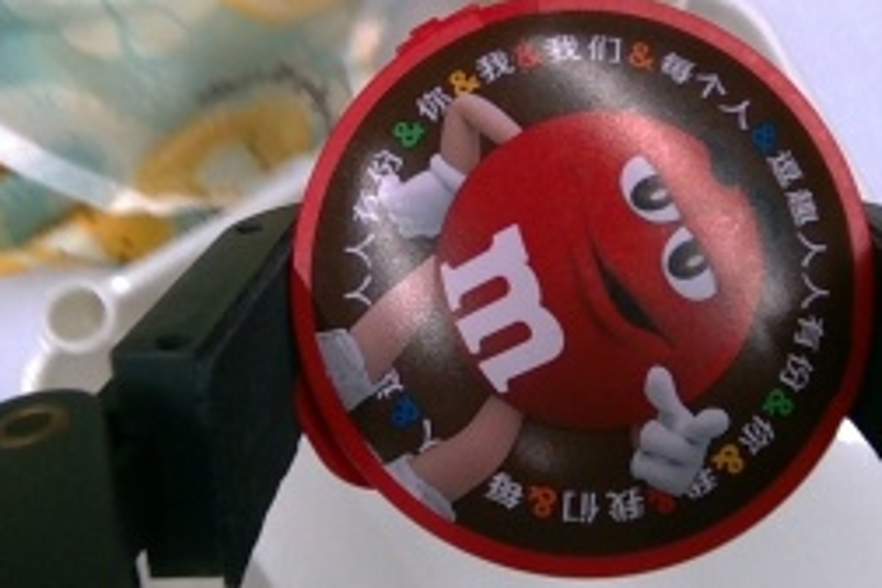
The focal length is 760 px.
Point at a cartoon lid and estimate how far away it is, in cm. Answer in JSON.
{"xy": [582, 288], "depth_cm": 8.3}
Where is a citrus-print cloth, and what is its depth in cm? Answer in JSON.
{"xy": [57, 57], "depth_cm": 15.8}
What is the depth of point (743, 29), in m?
0.207
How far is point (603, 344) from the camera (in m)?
0.083
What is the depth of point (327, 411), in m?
0.083
